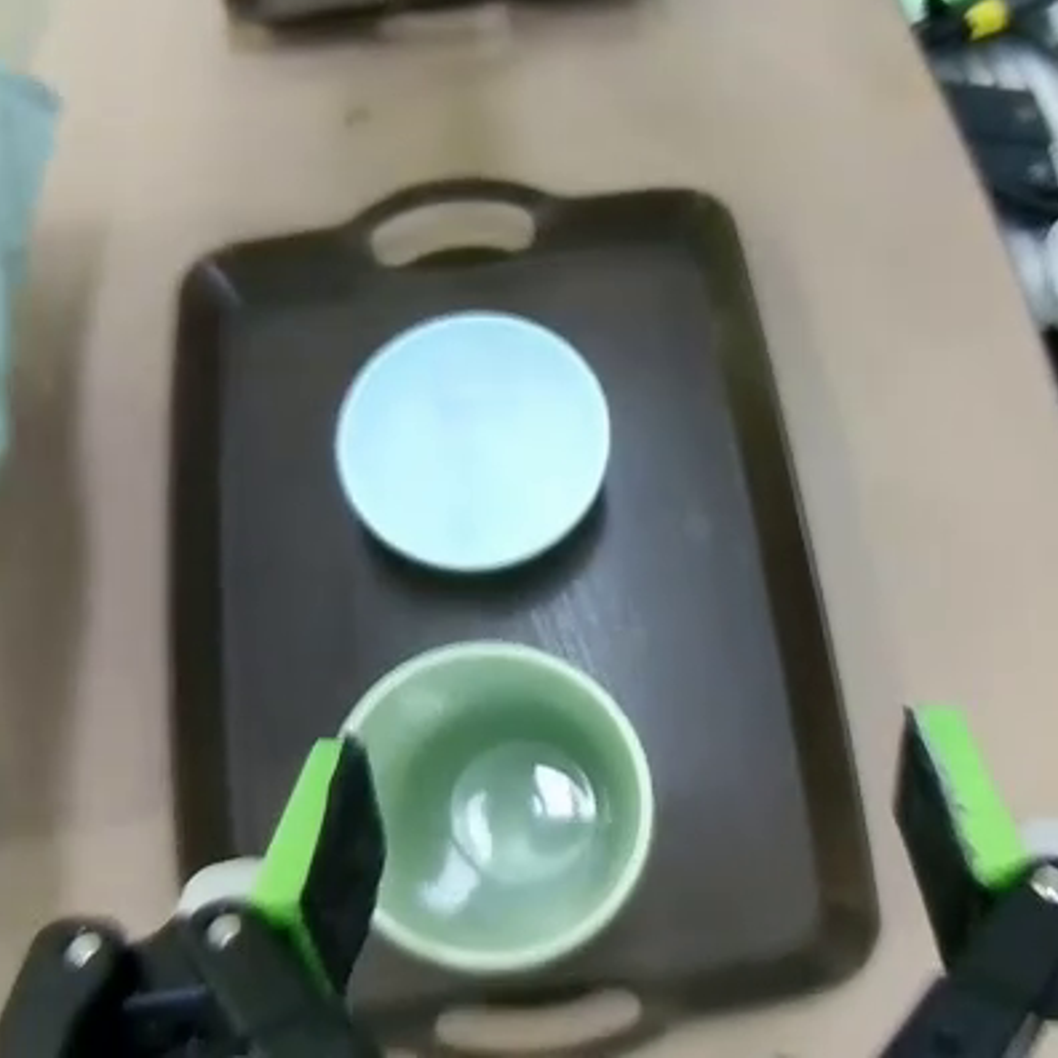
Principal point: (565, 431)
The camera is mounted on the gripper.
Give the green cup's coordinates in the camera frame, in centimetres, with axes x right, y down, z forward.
(-1.9, 15.1, 38.1)
